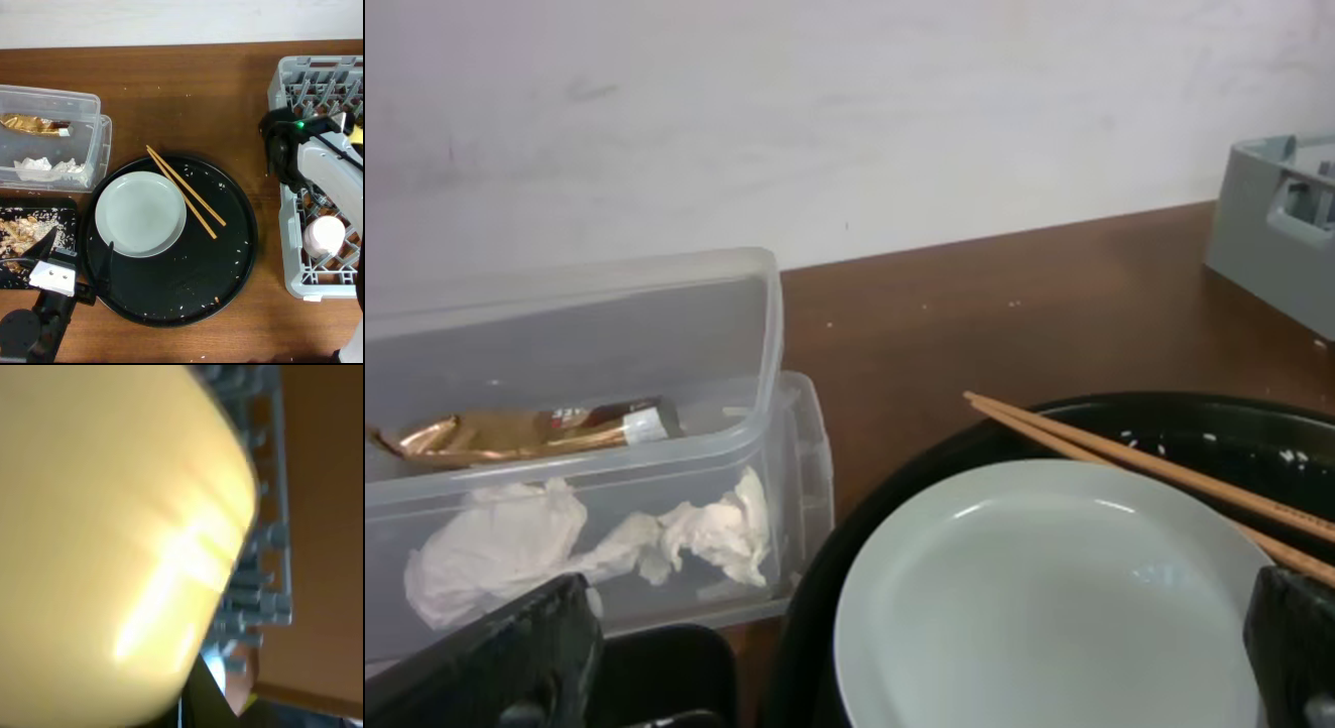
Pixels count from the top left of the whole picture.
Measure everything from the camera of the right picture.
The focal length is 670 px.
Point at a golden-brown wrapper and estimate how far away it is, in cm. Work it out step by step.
Position in the image: (517, 434)
Edge pixels: (378, 447), (678, 421)
Size in the image = sqrt((678 - 378)^2 + (447 - 421)^2) = 301 px
True size: about 16.6 cm
Depth = focal length * true size / size in the image = 670 * 16.6 / 301 = 37.0 cm
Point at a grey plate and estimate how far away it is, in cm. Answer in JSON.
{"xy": [1050, 599], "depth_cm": 29.5}
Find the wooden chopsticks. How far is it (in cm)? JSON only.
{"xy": [1259, 506], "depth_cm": 32.9}
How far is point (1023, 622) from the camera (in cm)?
28.5
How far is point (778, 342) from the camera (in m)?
0.296
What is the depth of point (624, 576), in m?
0.271
